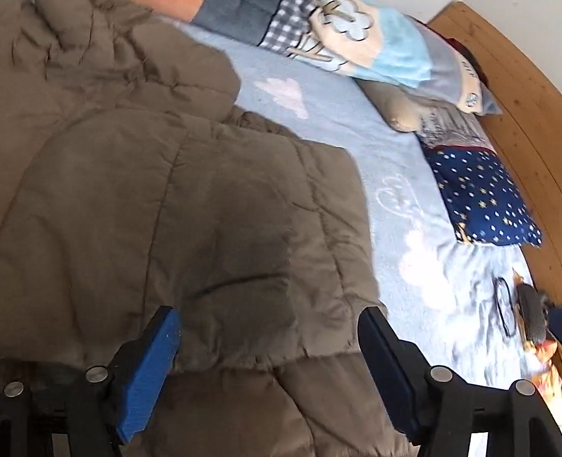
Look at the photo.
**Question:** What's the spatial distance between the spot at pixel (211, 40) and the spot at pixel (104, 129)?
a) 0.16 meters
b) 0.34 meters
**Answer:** b

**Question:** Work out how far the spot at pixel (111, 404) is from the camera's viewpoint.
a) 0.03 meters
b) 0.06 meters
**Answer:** b

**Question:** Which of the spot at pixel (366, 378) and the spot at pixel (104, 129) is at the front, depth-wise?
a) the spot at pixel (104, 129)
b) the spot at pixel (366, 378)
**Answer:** a

